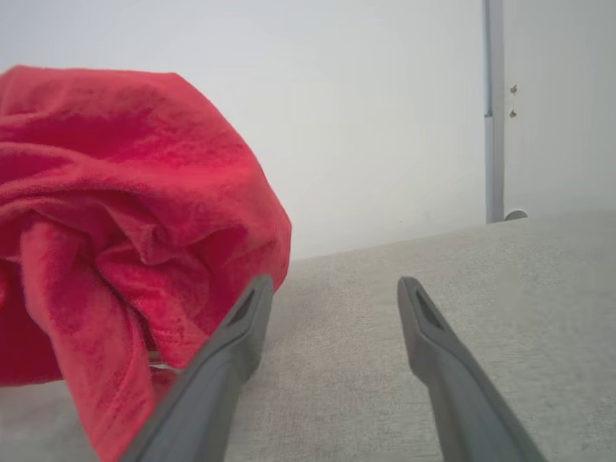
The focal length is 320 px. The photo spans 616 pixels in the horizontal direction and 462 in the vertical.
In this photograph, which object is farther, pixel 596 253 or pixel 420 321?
pixel 596 253

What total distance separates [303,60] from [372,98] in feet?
0.376

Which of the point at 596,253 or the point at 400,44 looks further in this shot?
the point at 400,44

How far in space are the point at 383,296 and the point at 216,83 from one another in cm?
39.0

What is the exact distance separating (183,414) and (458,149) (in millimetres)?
532

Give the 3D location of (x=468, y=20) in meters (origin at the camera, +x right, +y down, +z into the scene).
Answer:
(0.227, -0.300, 0.425)

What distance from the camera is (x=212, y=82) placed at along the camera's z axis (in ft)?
1.550

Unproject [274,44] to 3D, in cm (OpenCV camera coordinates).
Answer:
(-4.8, -26.4, 44.7)

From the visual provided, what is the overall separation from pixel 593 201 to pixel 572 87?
0.216 meters

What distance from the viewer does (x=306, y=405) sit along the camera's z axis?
22.1cm

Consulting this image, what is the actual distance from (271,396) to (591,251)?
31.6 cm

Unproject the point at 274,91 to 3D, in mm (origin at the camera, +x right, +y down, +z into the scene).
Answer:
(-49, -207, 472)

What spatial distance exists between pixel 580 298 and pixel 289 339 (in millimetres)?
241

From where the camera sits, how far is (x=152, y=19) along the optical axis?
0.443m

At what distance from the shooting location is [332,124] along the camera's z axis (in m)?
0.487

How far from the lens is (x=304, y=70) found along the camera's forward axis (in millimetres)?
458

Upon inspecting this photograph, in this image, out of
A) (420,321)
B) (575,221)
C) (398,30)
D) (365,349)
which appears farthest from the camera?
(398,30)

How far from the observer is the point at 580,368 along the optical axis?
7.16 inches

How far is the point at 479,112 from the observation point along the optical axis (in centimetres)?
47.3

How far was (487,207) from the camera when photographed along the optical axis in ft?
1.768

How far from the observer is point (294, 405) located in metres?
0.224

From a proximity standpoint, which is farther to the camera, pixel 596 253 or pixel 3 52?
pixel 3 52

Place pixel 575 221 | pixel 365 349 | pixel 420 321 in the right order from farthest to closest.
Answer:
pixel 575 221 > pixel 365 349 > pixel 420 321
